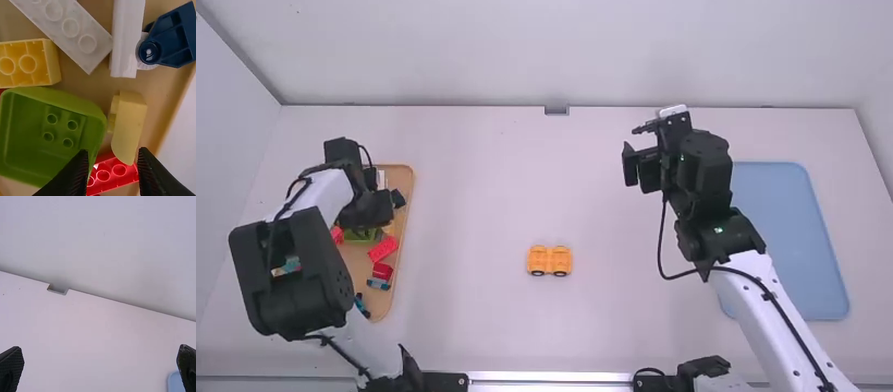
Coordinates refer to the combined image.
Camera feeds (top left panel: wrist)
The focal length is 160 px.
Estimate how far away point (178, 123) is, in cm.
14.4
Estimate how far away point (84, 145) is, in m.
0.12
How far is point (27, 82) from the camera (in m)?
0.12
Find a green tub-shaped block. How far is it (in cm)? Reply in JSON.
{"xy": [40, 135], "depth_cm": 12.9}
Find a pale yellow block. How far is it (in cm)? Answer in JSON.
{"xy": [129, 122], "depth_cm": 10.9}
